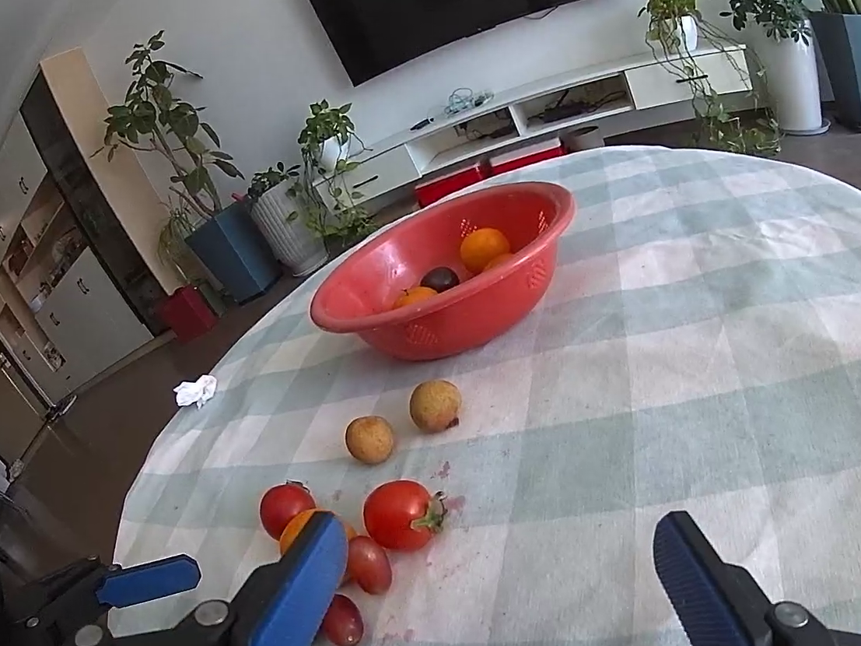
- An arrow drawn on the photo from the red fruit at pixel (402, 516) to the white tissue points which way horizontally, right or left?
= left
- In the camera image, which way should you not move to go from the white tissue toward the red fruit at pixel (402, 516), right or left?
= left
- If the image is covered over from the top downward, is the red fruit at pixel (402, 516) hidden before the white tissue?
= no
